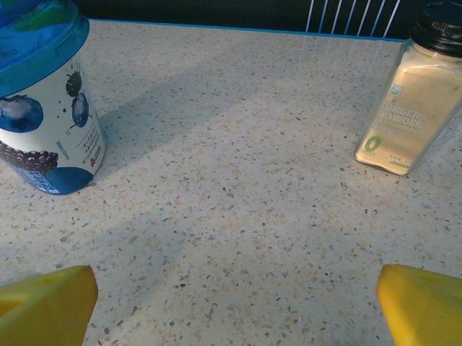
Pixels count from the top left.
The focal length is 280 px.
How far does the ginger spice jar near (x=411, y=101) sit from the gripper fingertips?
(A) 0.56 m
(B) 0.30 m
(C) 1.06 m
(D) 0.16 m
(D) 0.16 m
Forward distance along the tool axis, fingertips to the blue yogurt cup near (x=43, y=101)?
(A) 0.04 m
(B) 0.08 m
(B) 0.08 m
Camera view: the blue yogurt cup near (x=43, y=101) left or right of the gripper?
(A) left
(B) right
(A) left
